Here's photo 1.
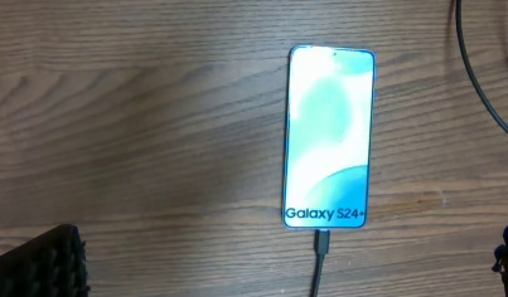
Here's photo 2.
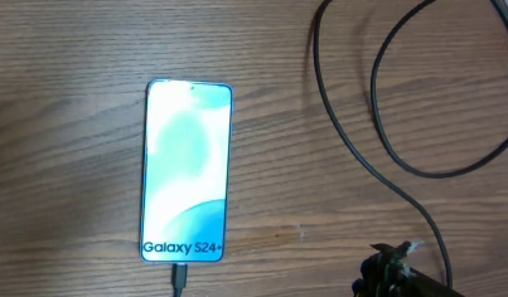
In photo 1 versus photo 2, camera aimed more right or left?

left

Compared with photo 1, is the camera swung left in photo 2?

no

